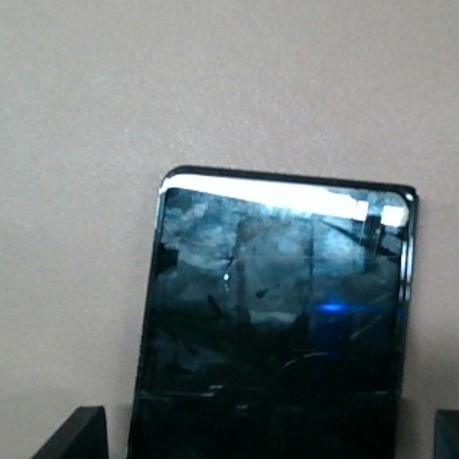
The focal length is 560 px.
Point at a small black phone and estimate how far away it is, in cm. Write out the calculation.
Location: (269, 383)
Opposite edges: (139, 363), (399, 388)
Apparent span = √((399 − 139)² + (388 − 363)²) = 261 px
Real span ≈ 7.1 cm
Distance from the camera = focal length × real span / apparent span = 560 × 7.1 / 261 = 15.2 cm
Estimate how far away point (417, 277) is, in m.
0.161
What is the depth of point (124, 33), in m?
0.172
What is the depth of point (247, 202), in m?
0.156
